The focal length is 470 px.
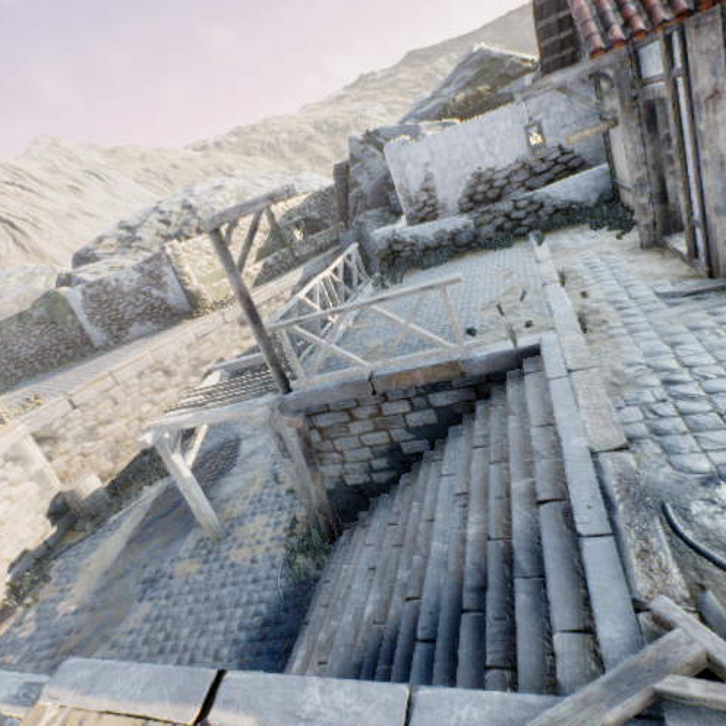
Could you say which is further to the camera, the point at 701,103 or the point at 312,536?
the point at 312,536

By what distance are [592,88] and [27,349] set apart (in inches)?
972

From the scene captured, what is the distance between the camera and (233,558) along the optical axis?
31.5 ft

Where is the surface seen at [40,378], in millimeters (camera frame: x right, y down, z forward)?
(-14564, 691, 20089)

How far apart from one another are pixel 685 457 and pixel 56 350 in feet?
81.8

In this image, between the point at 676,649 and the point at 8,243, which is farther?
the point at 8,243

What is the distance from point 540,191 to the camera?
1120 centimetres

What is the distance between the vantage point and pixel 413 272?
1240 cm

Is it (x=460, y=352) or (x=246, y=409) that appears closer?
(x=460, y=352)

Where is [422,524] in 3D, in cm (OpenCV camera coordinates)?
(69, 195, 576)

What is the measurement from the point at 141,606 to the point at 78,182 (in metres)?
87.4

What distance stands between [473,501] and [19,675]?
474cm

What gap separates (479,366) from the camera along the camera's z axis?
256 inches

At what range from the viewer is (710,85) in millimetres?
5119

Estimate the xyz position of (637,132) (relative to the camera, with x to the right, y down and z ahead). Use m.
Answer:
(4.04, -3.43, 7.22)

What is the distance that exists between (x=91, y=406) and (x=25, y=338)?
10918 millimetres

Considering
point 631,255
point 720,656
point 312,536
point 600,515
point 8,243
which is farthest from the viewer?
point 8,243

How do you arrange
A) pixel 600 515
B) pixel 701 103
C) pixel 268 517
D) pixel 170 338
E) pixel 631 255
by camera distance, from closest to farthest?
pixel 600 515
pixel 701 103
pixel 631 255
pixel 268 517
pixel 170 338

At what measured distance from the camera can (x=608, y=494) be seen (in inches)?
138

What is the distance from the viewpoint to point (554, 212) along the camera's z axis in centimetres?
1130

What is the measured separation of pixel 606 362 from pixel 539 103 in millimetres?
8195

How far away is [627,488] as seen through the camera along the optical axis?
3.50 metres

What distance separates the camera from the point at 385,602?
538 cm
